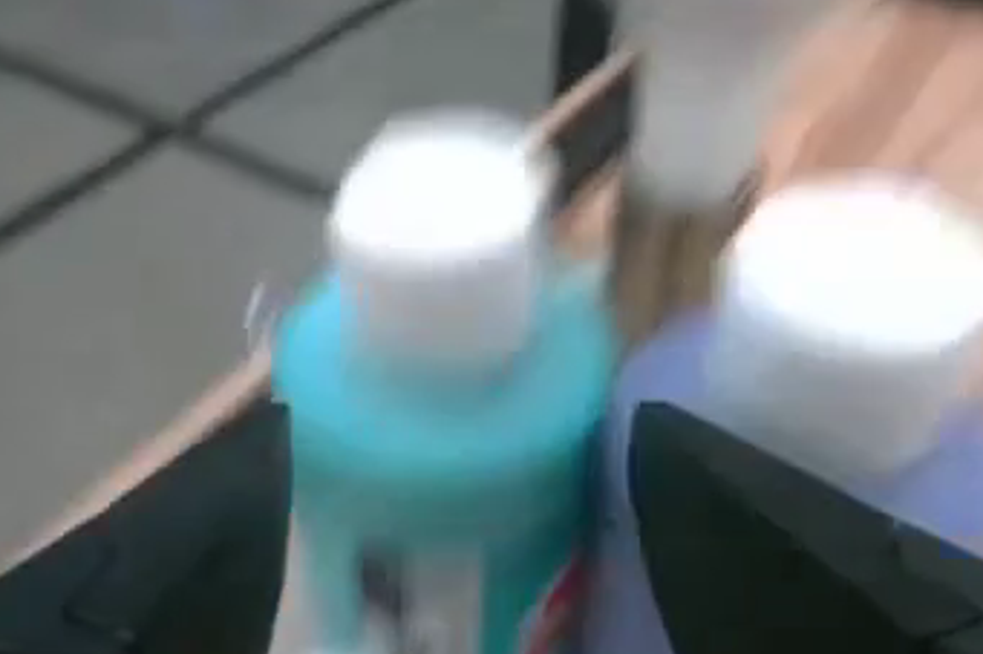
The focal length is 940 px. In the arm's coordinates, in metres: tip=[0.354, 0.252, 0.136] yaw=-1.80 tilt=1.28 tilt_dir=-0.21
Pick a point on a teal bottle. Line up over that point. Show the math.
Teal bottle: at (433, 442)
Going straight down, the gripper lands at: (482, 545)
Error right in the image ≈ -0.005 m
Error up in the image ≈ 0.007 m
Image right, in the arm's axes = (cos(yaw), sin(yaw)) = (cos(-1.80), sin(-1.80)) = (-0.227, -0.974)
Image up, in the arm's axes = (-sin(yaw), cos(yaw)) = (0.974, -0.227)
Move = error right · image right + error up · image up = -0.005 · (-0.227, -0.974) + 0.007 · (0.974, -0.227) = (0.008, 0.003) m
Goal = tip + move = (0.354, 0.252) + (0.008, 0.003) = (0.362, 0.255) m
Distance to move = √(0.008² + 0.003²) = 0.009 m
Lined up before moving (within 0.02 m)? 0.009 < 0.02, so yes
